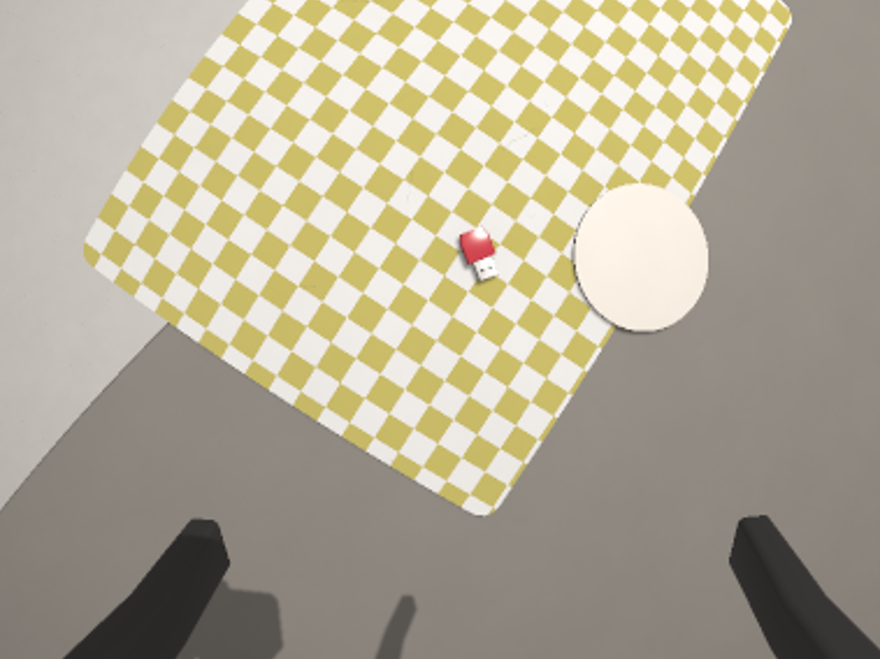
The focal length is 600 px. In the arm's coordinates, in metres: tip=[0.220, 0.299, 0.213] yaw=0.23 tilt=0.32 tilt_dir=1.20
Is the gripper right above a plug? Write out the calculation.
Plug: pixel (479, 251)
Spot straight below the gripper: (414, 379)
Error right in the image ≈ 0.041 m
Error up in the image ≈ 0.077 m
Image right, in the arm's axes = (cos(yaw), sin(yaw)) = (cos(0.23), sin(0.23)) = (0.974, 0.228)
Image up, in the arm's axes = (-sin(yaw), cos(yaw)) = (-0.228, 0.974)
Move = error right × image right + error up × image up = 0.041 × (0.974, 0.228) + 0.077 × (-0.228, 0.974) = (0.022, 0.084) m
Goal = tip + move = (0.220, 0.299) + (0.022, 0.084) = (0.242, 0.383) m
Length of the move = √(0.022² + 0.084²) = 0.087 m
Lined up (within 0.02 m)? 0.087 ≥ 0.02, so no
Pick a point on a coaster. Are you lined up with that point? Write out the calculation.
Coaster: pixel (639, 256)
Spot straight below the gripper: (414, 379)
Error right in the image ≈ 0.146 m
Error up in the image ≈ 0.075 m
Image right, in the arm's axes = (cos(yaw), sin(yaw)) = (cos(0.23), sin(0.23)) = (0.974, 0.228)
Image up, in the arm's axes = (-sin(yaw), cos(yaw)) = (-0.228, 0.974)
Move = error right × image right + error up × image up = 0.146 × (0.974, 0.228) + 0.075 × (-0.228, 0.974) = (0.125, 0.106) m
Goal = tip + move = (0.220, 0.299) + (0.125, 0.106) = (0.345, 0.405) m
Length of the move = √(0.125² + 0.106²) = 0.164 m
Lined up (within 0.02 m)? 0.164 ≥ 0.02, so no
